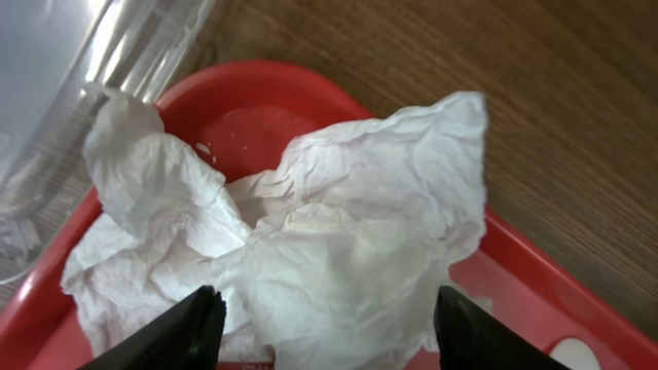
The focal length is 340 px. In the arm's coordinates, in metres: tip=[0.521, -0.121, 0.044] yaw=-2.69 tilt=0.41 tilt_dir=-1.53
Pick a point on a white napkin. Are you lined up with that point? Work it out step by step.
White napkin: pixel (330, 237)
Spot straight below the gripper: (321, 291)
Gap right in the image ≈ 0.003 m
Gap up in the image ≈ 0.014 m
Image right, in the arm's axes = (cos(yaw), sin(yaw)) = (cos(-2.69), sin(-2.69)) = (-0.900, -0.436)
Image up, in the arm's axes = (-sin(yaw), cos(yaw)) = (0.436, -0.900)
Move = gap right * image right + gap up * image up = 0.003 * (-0.900, -0.436) + 0.014 * (0.436, -0.900) = (0.003, -0.014) m
Goal = tip + move = (0.521, -0.121) + (0.003, -0.014) = (0.524, -0.135) m
Distance to move = sqrt(0.003^2 + (-0.014)^2) = 0.014 m
Lined up (within 0.02 m)? 0.014 < 0.02, so yes
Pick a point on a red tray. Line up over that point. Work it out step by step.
Red tray: pixel (547, 307)
Spot straight below the gripper: (321, 291)
Gap right in the image ≈ 0.124 m
Gap up in the image ≈ -0.033 m
Image right, in the arm's axes = (cos(yaw), sin(yaw)) = (cos(-2.69), sin(-2.69)) = (-0.900, -0.436)
Image up, in the arm's axes = (-sin(yaw), cos(yaw)) = (0.436, -0.900)
Move = gap right * image right + gap up * image up = 0.124 * (-0.900, -0.436) + (-0.033) * (0.436, -0.900) = (-0.126, -0.024) m
Goal = tip + move = (0.521, -0.121) + (-0.126, -0.024) = (0.395, -0.145) m
Distance to move = sqrt((-0.126)^2 + (-0.024)^2) = 0.128 m
Lined up before the move (within 0.02 m)? 0.128 >= 0.02, so no
